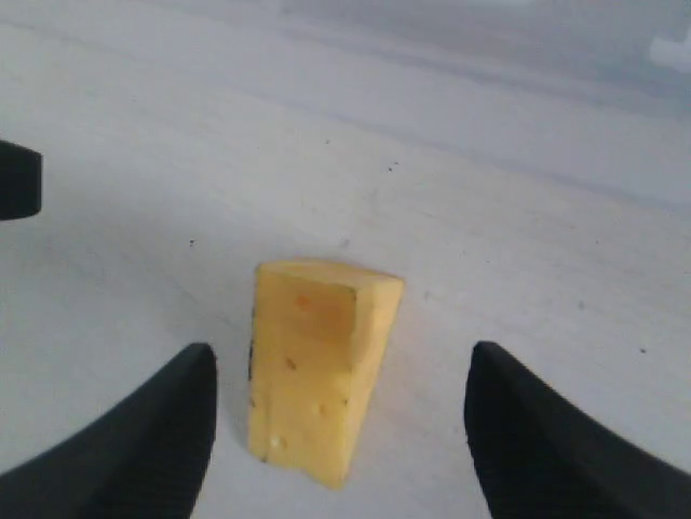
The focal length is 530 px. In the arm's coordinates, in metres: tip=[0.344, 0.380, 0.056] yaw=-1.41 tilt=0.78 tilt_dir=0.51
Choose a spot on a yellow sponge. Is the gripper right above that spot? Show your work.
Yellow sponge: at (319, 368)
Going straight down, the gripper lands at: (396, 399)
Offset right in the image ≈ -0.016 m
Offset up in the image ≈ 0.007 m
Image right, in the arm's axes = (cos(yaw), sin(yaw)) = (cos(-1.41), sin(-1.41)) = (0.160, -0.987)
Image up, in the arm's axes = (-sin(yaw), cos(yaw)) = (0.987, 0.160)
Move = offset right · image right + offset up · image up = -0.016 · (0.160, -0.987) + 0.007 · (0.987, 0.160) = (0.004, 0.017) m
Target = tip + move = (0.344, 0.380) + (0.004, 0.017) = (0.348, 0.397) m
Length of the move = √(0.004² + 0.017²) = 0.017 m
Lined up (within 0.02 m)? 0.017 < 0.02, so yes
